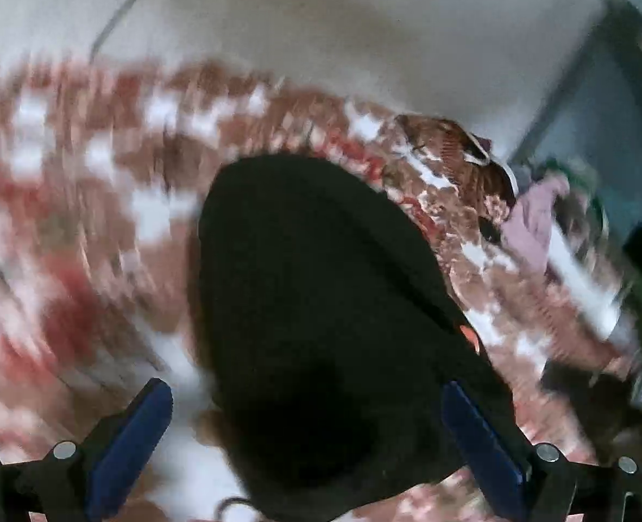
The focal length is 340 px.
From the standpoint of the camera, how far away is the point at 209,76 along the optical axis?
0.626 m

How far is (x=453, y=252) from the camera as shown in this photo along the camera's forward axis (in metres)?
0.613

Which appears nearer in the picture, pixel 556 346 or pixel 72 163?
pixel 72 163

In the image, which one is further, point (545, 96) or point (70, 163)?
point (545, 96)

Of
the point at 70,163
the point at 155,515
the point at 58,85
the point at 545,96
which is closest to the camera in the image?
the point at 155,515

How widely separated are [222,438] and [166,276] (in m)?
0.171

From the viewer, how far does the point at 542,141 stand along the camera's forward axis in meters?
1.033

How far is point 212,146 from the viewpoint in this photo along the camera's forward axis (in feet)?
1.735

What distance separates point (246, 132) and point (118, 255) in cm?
38.2

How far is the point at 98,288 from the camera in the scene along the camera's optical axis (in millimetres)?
264

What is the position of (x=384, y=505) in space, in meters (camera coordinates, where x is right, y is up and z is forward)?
(0.056, -0.200, 0.218)

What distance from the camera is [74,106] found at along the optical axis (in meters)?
0.440

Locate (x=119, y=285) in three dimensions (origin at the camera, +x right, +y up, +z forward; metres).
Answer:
(-0.192, -0.021, 0.278)

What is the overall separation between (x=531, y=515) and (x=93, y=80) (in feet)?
2.651

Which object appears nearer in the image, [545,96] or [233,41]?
[233,41]

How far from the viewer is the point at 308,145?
649mm

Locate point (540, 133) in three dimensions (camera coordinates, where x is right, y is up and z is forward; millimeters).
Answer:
(841, 505, 1013)

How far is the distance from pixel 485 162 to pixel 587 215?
41.9cm

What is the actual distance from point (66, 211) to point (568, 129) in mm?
1584

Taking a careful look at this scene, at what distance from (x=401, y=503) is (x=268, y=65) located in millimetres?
844

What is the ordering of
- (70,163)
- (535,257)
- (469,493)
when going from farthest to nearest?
(535,257)
(70,163)
(469,493)

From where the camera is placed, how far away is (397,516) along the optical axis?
0.212m

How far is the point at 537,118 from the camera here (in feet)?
3.295
